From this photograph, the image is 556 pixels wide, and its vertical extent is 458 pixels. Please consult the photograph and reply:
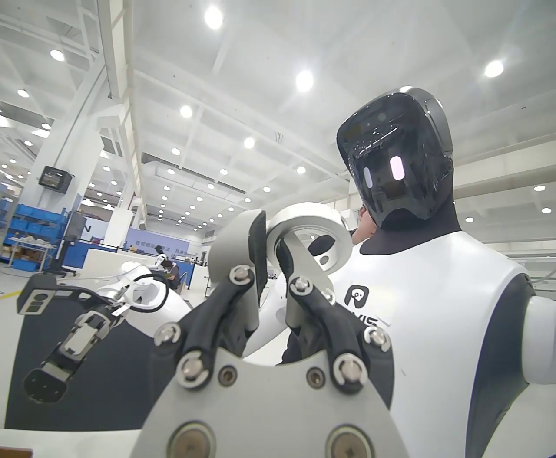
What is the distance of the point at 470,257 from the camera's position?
9.62 inches

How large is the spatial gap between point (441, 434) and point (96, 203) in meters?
8.991

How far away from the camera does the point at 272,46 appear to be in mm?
3538

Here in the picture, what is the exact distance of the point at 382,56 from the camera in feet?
10.996

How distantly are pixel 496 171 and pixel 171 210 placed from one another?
9473 millimetres

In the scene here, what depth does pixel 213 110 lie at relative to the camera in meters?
4.828

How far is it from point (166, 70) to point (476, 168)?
736.0 cm

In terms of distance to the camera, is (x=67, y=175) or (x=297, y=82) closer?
(x=297, y=82)

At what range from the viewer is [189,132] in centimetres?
568.7

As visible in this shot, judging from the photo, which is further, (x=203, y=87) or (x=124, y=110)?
(x=124, y=110)

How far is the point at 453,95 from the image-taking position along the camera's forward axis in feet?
11.762

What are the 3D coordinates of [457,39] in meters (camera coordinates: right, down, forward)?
(2.915, -3.018, 2.833)

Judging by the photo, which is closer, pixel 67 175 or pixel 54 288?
pixel 54 288

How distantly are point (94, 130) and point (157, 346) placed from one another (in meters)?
7.138

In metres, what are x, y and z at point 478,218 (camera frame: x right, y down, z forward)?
(5.751, -0.377, 5.421)

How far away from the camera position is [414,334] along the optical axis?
20.6cm

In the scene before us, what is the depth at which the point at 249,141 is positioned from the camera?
5.544 metres

